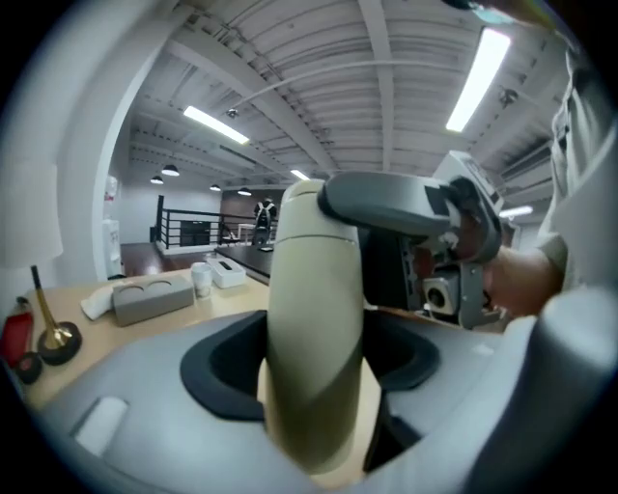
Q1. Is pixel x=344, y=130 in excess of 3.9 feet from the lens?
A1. Yes.

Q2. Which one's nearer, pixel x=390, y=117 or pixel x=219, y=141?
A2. Pixel x=390, y=117.

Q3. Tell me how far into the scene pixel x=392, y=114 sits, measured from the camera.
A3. Roughly 4.7 feet.

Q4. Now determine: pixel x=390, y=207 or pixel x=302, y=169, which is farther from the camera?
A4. Pixel x=302, y=169.

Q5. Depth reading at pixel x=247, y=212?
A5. Roughly 17.6 feet.

